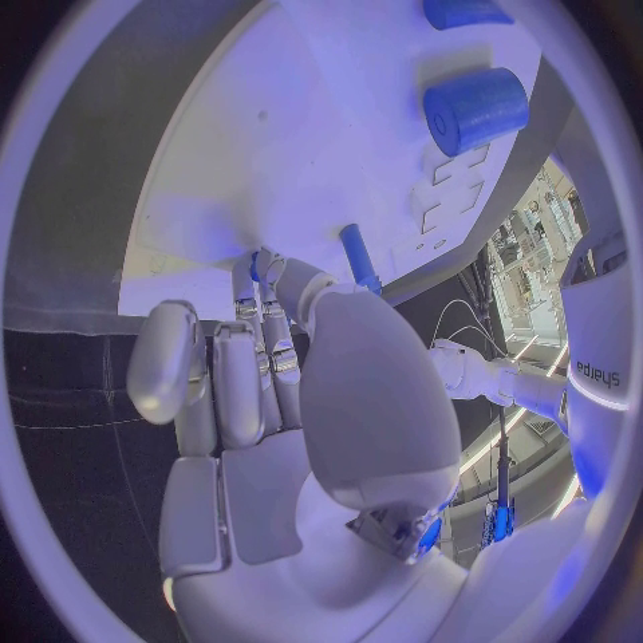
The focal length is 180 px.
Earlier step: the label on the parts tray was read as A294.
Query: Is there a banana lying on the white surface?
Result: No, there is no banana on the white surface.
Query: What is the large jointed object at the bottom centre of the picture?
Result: A robotic hand
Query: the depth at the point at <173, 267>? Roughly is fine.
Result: 12 cm
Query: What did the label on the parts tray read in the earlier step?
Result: The label on the parts tray read A294.
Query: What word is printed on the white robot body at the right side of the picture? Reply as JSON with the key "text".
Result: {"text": "sharpa"}
